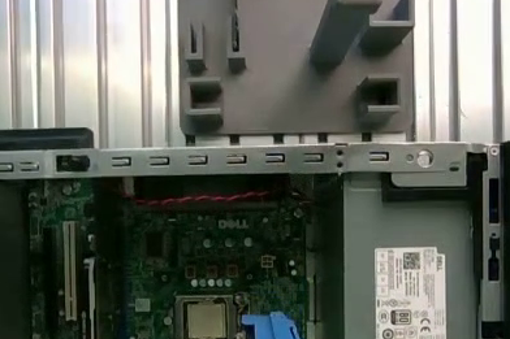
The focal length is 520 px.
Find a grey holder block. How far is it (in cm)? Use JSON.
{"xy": [355, 0], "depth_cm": 31.8}
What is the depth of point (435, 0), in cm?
46.0
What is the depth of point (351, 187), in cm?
30.8
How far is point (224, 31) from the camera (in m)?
0.45
